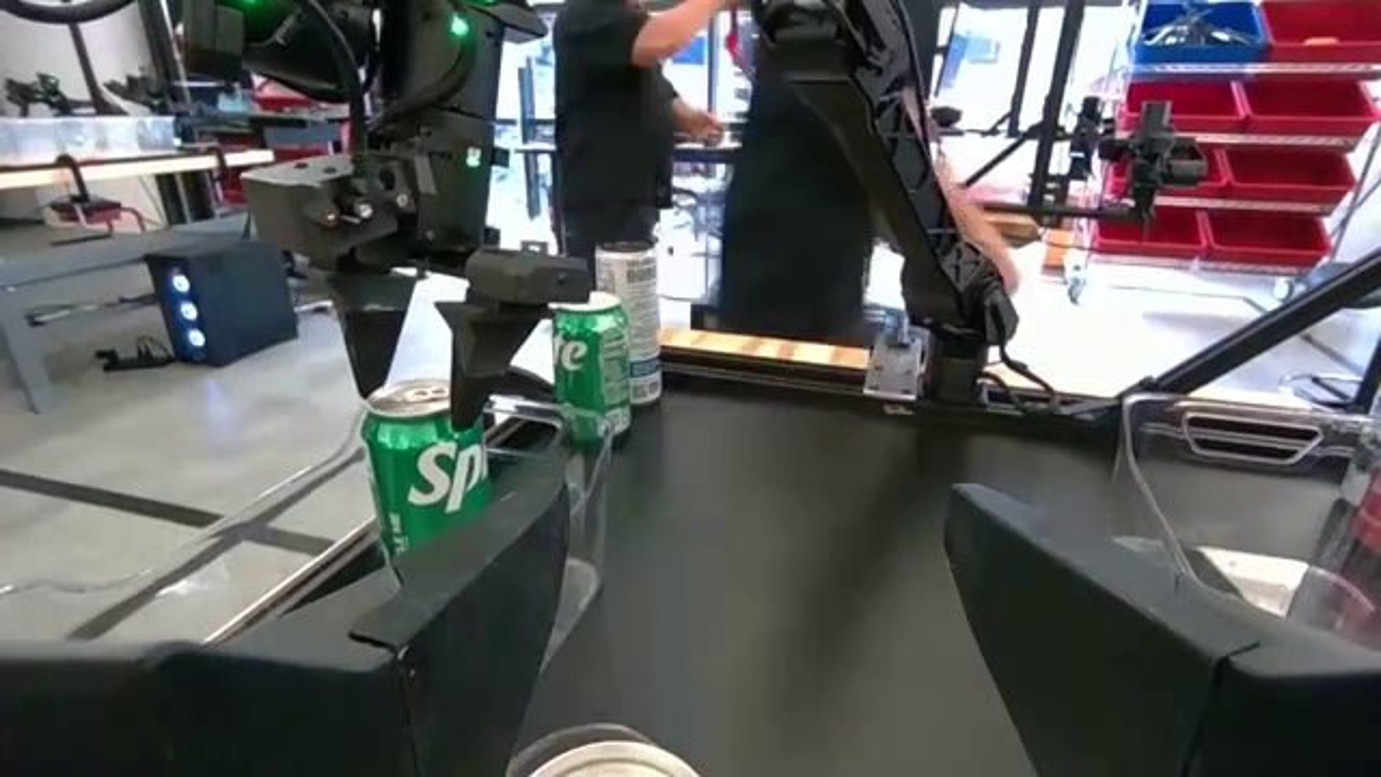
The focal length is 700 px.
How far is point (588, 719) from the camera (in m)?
0.349
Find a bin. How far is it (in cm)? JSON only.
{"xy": [1274, 173], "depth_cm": 329.7}
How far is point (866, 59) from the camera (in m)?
0.457
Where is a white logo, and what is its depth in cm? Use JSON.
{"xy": [447, 484], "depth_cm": 38.8}
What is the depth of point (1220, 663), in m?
0.058
